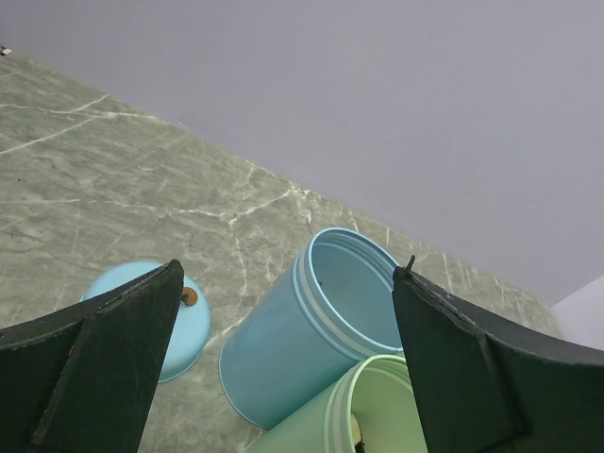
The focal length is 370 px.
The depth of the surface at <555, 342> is 8 centimeters.
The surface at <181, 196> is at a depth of 46 centimeters.
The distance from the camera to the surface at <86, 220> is 36 centimeters.
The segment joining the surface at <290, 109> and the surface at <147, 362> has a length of 48 centimeters.
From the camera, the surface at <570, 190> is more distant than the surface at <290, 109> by 12 centimeters.
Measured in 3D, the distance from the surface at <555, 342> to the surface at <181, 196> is 43 centimeters.
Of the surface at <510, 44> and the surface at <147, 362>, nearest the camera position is the surface at <147, 362>.
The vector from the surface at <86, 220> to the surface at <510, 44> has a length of 56 centimeters.
